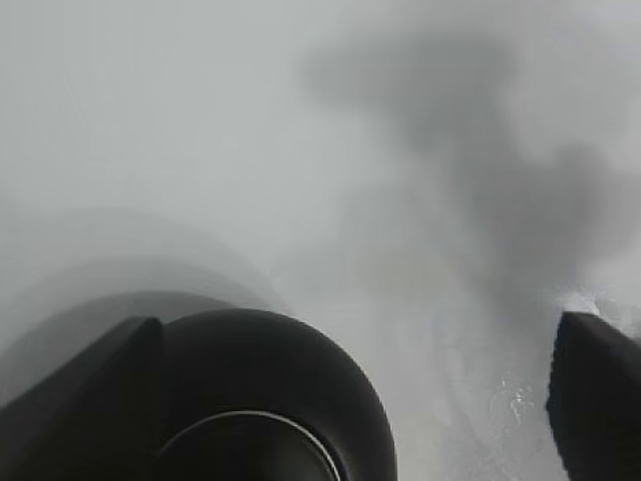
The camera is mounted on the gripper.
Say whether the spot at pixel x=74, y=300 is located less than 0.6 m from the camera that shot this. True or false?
True.
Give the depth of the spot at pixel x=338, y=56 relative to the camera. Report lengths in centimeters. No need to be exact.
Approximately 36 cm.
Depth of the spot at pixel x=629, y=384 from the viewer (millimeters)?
Approximately 92 mm.
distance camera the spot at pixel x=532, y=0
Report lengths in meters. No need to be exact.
Approximately 0.38 m.
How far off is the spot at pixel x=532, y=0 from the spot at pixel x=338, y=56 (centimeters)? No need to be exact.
Approximately 12 cm.
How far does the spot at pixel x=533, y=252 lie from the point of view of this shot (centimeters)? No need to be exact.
Approximately 38 cm.
